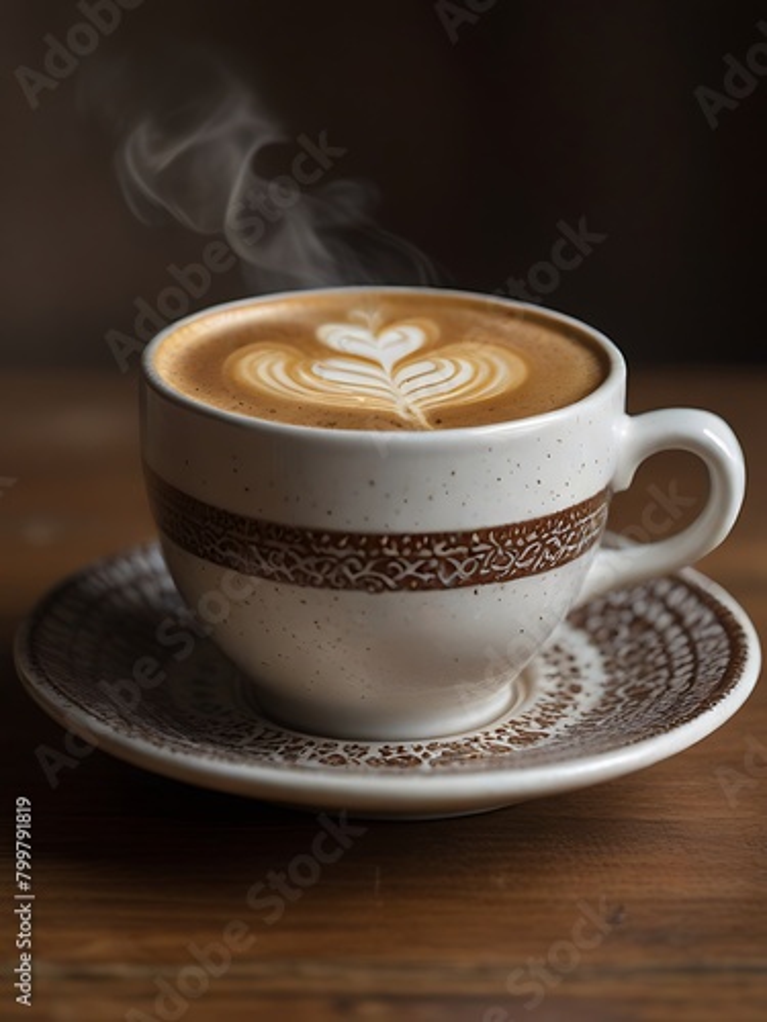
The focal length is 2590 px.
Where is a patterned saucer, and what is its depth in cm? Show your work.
Location: (532, 749)
Opposite edges: (29, 687), (741, 700)
Apparent size = sqrt((741 - 29)**2 + (700 - 687)**2) = 712 px
Actual size ~ 14.4 cm
Distance from the camera = focal length * actual size / apparent size = 2590 * 14.4 / 712 = 52.4 cm
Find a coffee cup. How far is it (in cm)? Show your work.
Location: (399, 493)
Opposite edges: (150, 493), (739, 497)
Apparent size = sqrt((739 - 150)**2 + (497 - 493)**2) = 589 px
Actual size ~ 11.4 cm
Distance from the camera = focal length * actual size / apparent size = 2590 * 11.4 / 589 = 50.1 cm
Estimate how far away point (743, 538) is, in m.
0.648
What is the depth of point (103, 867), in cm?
47.9
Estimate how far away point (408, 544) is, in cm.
48.5
